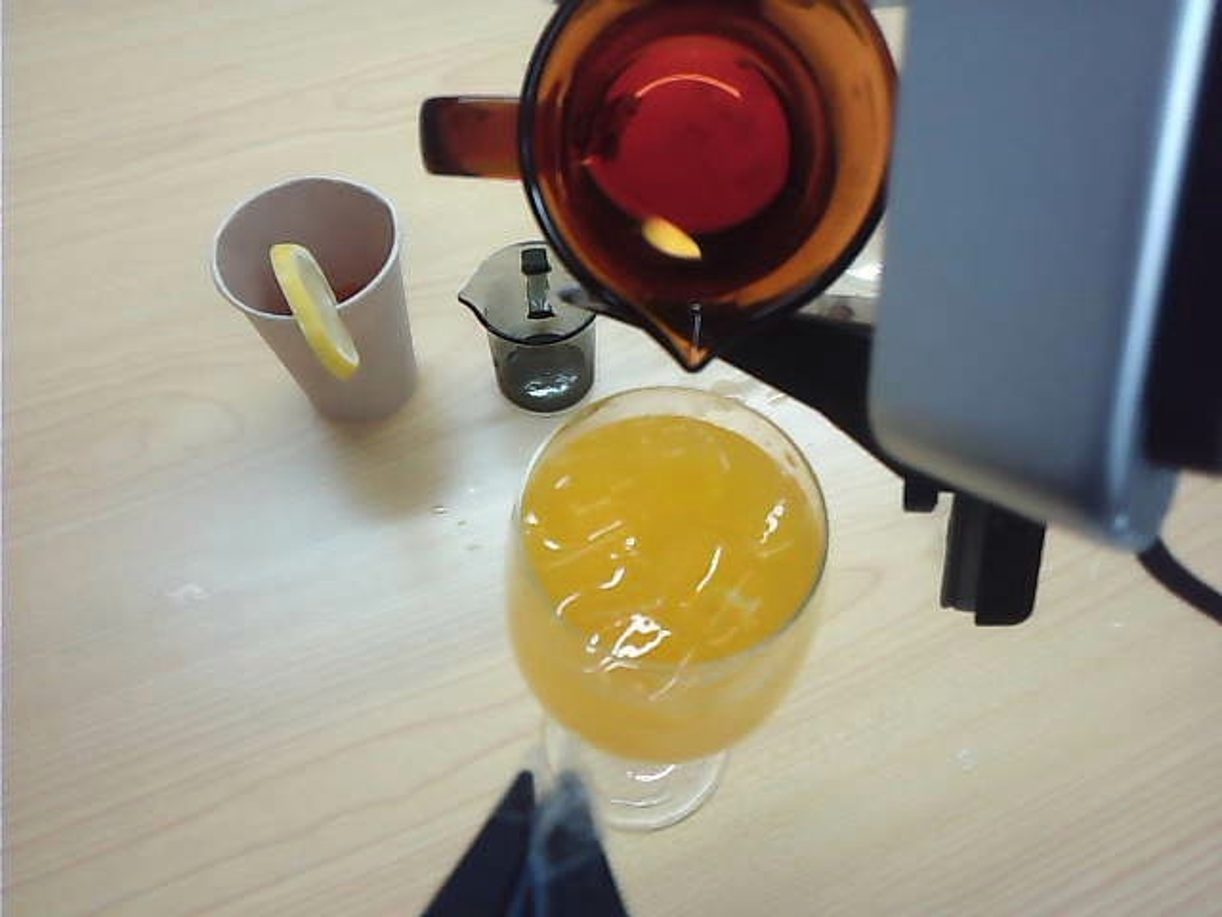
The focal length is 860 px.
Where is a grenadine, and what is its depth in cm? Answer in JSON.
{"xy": [688, 130], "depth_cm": 15.5}
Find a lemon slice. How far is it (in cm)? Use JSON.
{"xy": [310, 308], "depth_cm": 30.5}
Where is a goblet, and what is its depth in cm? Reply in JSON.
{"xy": [667, 575], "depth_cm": 16.8}
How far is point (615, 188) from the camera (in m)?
0.160
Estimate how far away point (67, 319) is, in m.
0.443
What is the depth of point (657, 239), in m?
0.161
